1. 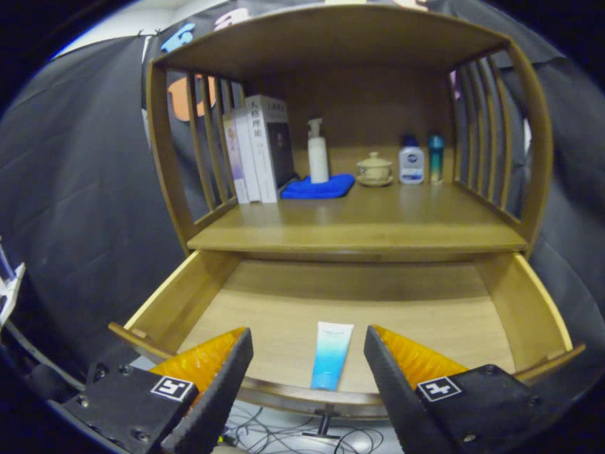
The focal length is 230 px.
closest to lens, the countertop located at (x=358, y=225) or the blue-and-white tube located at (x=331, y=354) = The blue-and-white tube
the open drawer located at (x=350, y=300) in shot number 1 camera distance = 334 mm
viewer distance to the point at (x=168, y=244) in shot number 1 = 1098 mm
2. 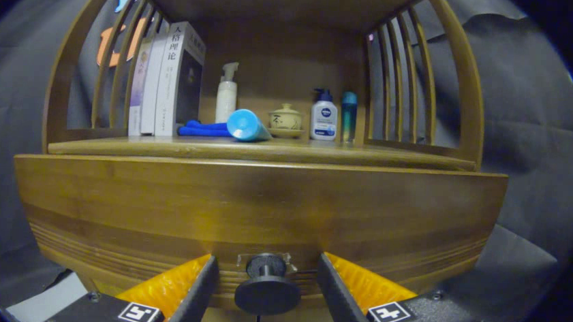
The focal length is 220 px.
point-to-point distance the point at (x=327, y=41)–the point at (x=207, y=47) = 307 mm
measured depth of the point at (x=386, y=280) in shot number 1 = 365 mm
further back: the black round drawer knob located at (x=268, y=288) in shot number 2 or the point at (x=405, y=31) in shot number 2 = The point at (x=405, y=31) in shot number 2
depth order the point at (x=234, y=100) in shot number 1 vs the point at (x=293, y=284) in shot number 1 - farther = The point at (x=234, y=100) in shot number 1
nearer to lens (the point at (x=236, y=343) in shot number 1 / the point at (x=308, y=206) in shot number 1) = The point at (x=236, y=343) in shot number 1
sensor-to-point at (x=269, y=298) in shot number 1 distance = 363 mm
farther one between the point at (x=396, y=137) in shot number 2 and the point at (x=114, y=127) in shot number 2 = The point at (x=396, y=137) in shot number 2
